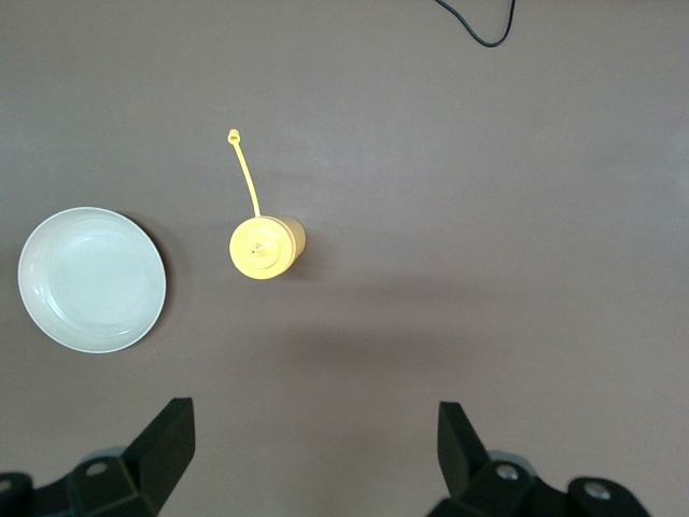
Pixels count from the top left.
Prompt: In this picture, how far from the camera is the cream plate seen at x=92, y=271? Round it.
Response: Somewhere near 57 cm.

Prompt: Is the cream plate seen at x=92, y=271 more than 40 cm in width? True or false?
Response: false

